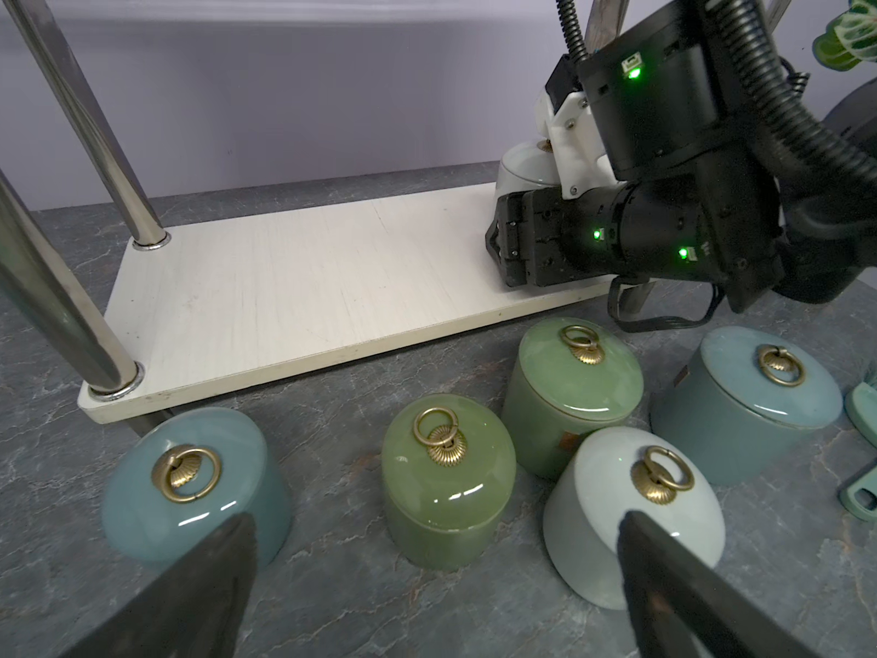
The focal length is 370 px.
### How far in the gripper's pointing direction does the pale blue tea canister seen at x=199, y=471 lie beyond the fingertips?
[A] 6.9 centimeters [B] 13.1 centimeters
[A]

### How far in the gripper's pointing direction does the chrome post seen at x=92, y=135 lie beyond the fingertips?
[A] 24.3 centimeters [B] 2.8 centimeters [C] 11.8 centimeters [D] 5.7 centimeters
[A]

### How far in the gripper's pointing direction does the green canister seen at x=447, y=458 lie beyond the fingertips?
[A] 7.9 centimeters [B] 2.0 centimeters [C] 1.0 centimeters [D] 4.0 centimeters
[A]

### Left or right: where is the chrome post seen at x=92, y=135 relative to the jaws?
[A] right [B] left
[B]

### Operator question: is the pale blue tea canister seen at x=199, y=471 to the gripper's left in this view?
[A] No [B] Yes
[B]

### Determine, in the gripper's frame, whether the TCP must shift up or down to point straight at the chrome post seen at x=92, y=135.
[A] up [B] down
[A]

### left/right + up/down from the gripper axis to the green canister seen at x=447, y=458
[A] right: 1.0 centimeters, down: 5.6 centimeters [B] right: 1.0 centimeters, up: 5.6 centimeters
[A]

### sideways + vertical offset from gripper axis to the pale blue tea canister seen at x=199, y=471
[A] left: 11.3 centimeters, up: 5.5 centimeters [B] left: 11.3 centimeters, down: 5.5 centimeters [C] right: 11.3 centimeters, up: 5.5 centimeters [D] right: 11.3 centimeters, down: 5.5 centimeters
[B]

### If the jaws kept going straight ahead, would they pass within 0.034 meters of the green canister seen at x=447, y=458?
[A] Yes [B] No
[B]

